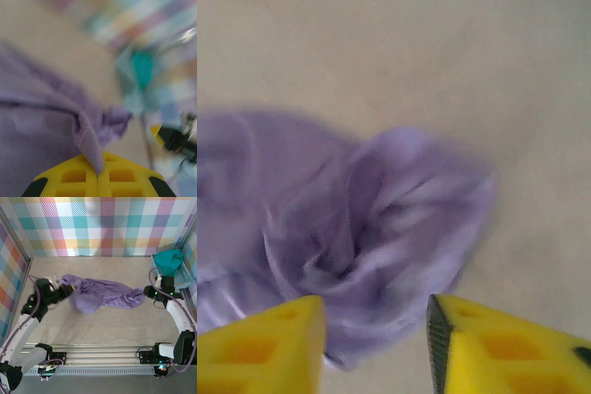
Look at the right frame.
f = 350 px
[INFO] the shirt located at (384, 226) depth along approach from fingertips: 13.9 cm.
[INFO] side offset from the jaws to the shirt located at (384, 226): 0.7 cm to the right.
